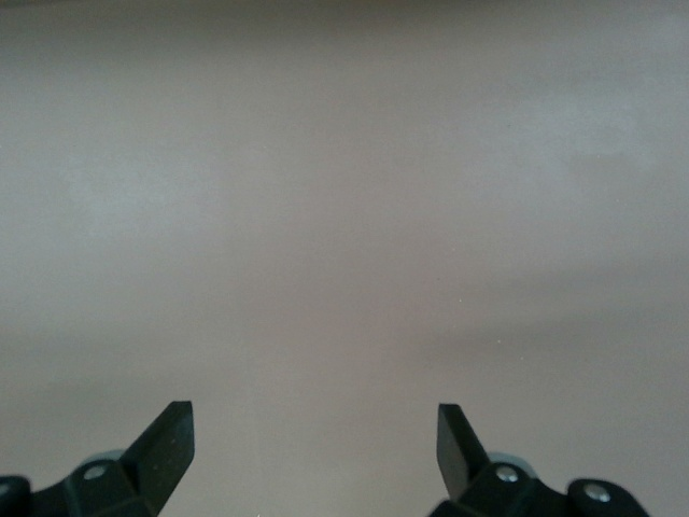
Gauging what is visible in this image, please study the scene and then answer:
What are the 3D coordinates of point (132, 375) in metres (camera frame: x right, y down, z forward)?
(-0.299, 0.161, 0.577)

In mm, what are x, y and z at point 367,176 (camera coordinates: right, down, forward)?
(27, -111, 551)

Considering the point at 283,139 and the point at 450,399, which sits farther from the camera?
the point at 450,399

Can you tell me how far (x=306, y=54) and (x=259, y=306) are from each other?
336 millimetres

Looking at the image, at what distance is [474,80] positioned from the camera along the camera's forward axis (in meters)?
0.539

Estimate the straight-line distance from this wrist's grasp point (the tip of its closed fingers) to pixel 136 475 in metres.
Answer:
0.069

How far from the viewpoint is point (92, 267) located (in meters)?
0.560

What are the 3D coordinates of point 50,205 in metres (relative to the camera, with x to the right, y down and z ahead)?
(-0.396, -0.073, 0.550)

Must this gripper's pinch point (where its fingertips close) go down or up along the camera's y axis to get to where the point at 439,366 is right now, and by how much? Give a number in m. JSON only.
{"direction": "down", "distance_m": 0.089}

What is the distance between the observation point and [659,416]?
592mm

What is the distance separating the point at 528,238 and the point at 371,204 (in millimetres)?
217

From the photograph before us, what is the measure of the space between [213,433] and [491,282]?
44.3cm

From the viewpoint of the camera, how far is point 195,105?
53.8 centimetres

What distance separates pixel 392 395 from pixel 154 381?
13.12 inches

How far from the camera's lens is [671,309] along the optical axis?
1.888 ft

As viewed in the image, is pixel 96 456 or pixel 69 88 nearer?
pixel 69 88

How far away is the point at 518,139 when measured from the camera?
1.798ft

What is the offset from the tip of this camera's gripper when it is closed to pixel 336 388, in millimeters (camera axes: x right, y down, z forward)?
(-4, 119, 418)

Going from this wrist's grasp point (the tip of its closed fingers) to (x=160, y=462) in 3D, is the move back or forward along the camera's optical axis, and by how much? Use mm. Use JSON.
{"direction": "back", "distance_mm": 41}

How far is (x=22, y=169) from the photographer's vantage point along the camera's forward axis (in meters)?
0.544

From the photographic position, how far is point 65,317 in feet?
1.859

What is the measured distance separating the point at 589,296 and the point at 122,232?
643 mm

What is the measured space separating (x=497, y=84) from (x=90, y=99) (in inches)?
20.86

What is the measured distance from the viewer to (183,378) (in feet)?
1.897
